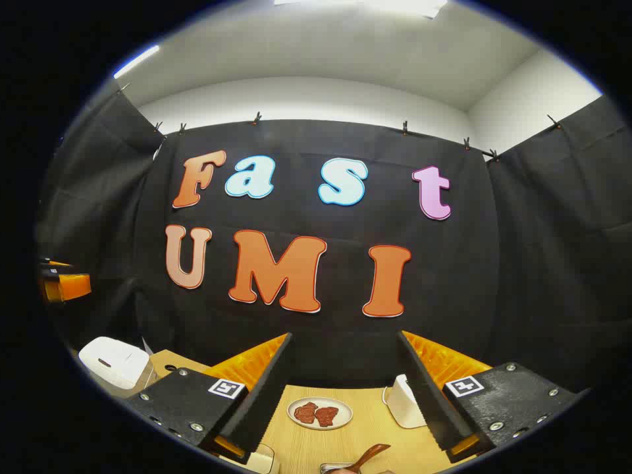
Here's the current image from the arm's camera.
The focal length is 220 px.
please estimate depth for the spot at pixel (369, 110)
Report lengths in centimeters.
160.7
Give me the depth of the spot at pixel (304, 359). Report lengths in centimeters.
69.1
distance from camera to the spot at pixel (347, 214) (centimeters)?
80.7
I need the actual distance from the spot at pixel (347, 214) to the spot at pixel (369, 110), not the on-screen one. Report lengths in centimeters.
152.7
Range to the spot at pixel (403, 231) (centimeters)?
78.0
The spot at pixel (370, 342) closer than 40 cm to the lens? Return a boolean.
False
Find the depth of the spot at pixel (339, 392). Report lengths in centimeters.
59.0
